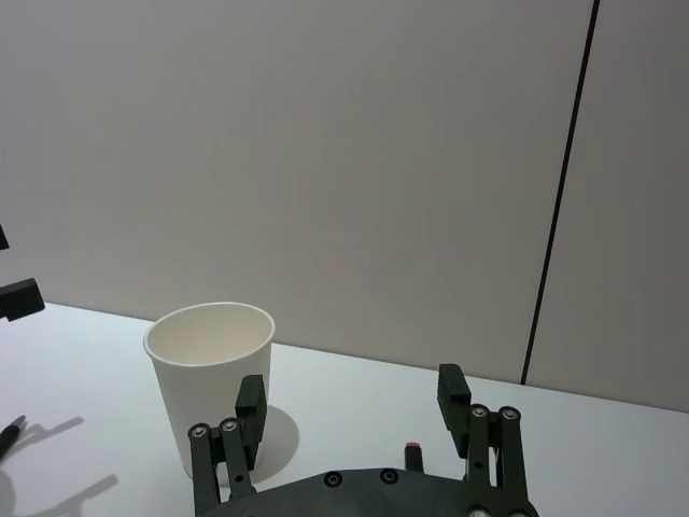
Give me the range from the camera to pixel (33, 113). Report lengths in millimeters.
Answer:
475
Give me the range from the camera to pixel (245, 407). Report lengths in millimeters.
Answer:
143
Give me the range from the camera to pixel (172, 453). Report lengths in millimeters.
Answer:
343
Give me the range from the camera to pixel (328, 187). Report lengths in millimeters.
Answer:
410
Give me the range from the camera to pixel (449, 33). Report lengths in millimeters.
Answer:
335
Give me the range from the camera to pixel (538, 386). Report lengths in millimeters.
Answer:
417
